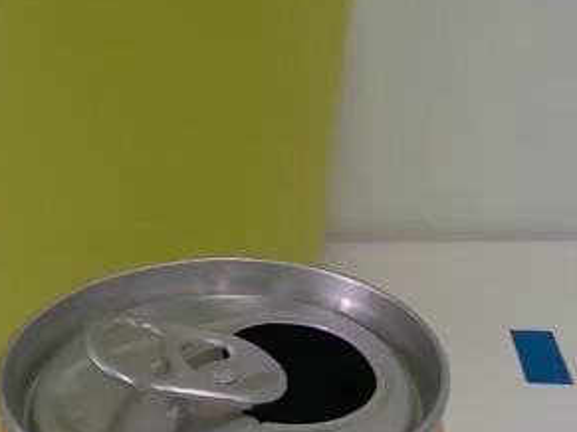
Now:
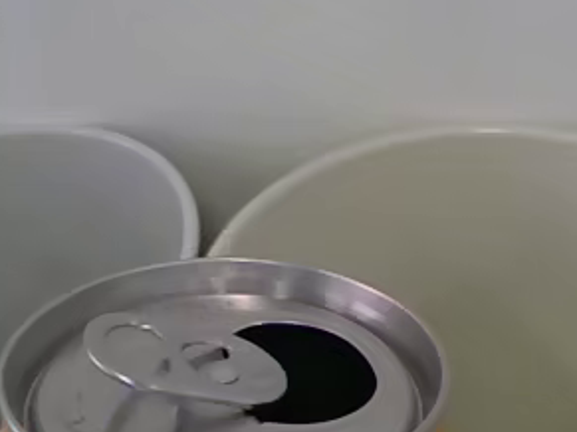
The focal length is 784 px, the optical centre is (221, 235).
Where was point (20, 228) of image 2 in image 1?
out of view
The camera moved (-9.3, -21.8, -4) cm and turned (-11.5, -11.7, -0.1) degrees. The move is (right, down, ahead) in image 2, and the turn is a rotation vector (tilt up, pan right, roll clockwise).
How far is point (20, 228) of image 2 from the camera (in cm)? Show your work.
Match in image 1: out of view, so can't triangulate
Depth by eye ≈ 41.4 cm
